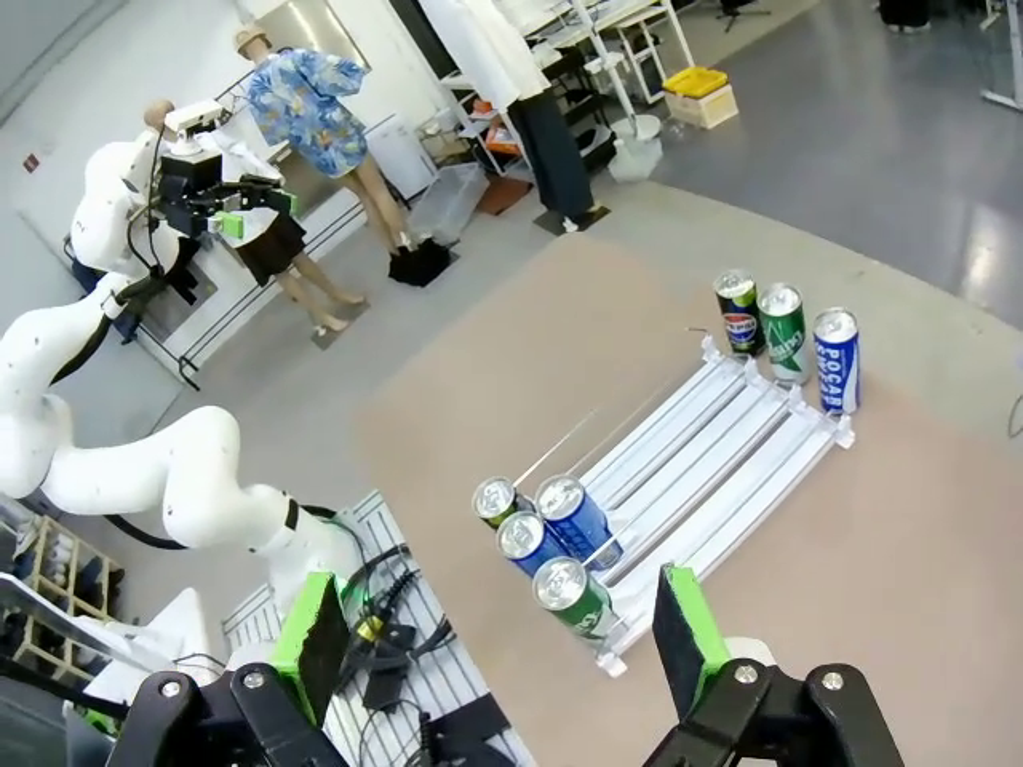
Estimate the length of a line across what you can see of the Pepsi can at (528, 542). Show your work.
Actual span: about 4.7 cm
Edges: (508, 559), (546, 529)
Span in pixels = sqrt((546 - 508)^2 + (559 - 529)^2) = 48 px
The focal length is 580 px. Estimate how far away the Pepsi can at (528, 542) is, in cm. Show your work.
Depth = focal length * actual span / span in pixels = 580 * 4.7 / 48 = 56.8 cm
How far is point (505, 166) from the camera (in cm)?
340.6
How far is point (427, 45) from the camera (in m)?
3.62
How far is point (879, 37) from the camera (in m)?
2.75
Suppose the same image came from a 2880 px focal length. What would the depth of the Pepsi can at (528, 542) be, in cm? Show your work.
Depth = focal length * actual span / span in pixels = 2880 * 4.7 / 48 = 282.0 cm
